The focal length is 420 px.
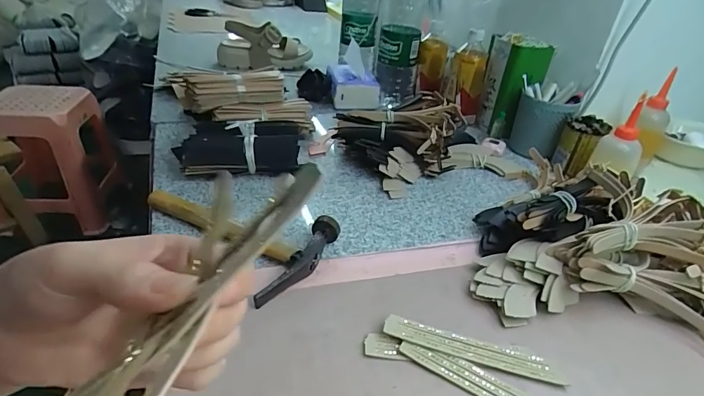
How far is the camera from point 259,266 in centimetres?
46.8

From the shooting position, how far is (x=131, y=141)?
204.3cm

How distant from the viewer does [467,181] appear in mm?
656

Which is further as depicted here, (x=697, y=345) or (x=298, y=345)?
(x=697, y=345)

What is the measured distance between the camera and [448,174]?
661 millimetres

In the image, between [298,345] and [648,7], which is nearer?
[298,345]

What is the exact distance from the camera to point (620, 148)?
1.997 ft

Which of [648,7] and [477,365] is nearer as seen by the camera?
[477,365]

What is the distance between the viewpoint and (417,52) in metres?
0.88

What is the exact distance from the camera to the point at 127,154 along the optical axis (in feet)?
6.79

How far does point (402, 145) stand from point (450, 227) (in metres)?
0.17

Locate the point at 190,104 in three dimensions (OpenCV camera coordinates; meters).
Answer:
(-0.275, -0.159, 0.706)

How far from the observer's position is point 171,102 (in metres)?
0.85

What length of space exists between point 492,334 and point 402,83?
62.4 cm

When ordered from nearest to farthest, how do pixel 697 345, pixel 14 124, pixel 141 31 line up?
pixel 697 345 < pixel 14 124 < pixel 141 31

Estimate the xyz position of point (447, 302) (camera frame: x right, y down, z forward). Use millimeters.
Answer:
(100, 109, 436)

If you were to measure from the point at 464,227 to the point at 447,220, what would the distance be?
2.4 cm

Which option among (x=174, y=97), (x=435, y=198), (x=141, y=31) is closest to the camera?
(x=435, y=198)

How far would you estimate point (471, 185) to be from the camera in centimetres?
64.9

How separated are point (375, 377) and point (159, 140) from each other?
21.63 inches

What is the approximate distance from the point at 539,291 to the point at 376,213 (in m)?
0.22

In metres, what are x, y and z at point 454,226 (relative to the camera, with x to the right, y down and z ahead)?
(0.137, 0.038, 0.559)

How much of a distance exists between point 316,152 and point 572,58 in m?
0.48
